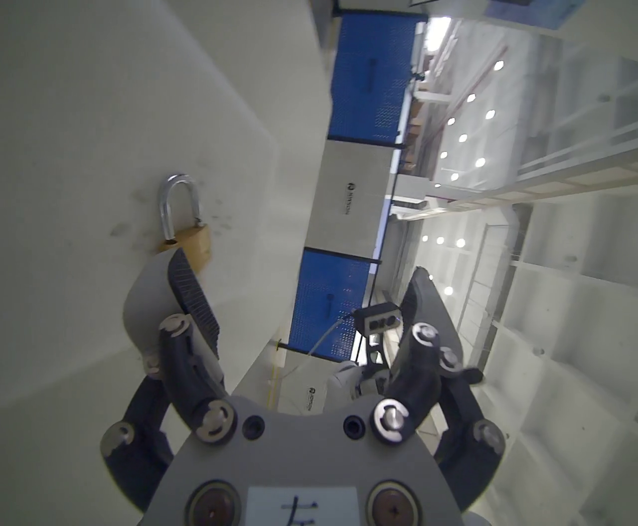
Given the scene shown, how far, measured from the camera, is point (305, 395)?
11.286ft

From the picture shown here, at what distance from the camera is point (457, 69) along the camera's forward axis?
562.9cm

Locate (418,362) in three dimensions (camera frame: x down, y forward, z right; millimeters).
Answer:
(32, 76, 35)

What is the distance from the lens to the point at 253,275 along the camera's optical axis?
0.341 m

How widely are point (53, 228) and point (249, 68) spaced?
0.673ft

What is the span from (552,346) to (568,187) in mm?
2617

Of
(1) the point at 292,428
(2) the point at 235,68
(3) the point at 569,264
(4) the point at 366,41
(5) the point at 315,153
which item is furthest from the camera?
(3) the point at 569,264

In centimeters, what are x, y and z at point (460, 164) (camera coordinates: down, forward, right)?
(-246.5, 581.6, 377.6)

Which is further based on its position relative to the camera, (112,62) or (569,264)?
(569,264)

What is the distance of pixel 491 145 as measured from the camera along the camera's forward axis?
503.3 centimetres

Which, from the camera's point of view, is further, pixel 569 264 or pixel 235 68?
pixel 569 264

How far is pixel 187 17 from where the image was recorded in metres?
0.131

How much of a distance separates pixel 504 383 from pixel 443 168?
17.160 feet

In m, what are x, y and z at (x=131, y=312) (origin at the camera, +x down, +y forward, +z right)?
(0.018, 0.086, -0.066)

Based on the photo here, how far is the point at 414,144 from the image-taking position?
644.9 centimetres

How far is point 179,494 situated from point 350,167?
2914 mm

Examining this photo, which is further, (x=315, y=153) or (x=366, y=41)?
(x=366, y=41)

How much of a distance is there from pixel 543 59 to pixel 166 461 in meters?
7.072

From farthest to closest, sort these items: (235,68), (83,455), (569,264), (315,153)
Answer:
(569,264) → (315,153) → (235,68) → (83,455)

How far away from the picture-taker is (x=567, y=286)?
146.03 inches

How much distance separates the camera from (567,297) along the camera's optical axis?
11.907 feet

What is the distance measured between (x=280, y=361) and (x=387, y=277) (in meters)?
5.085

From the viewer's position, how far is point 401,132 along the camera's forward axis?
2522mm
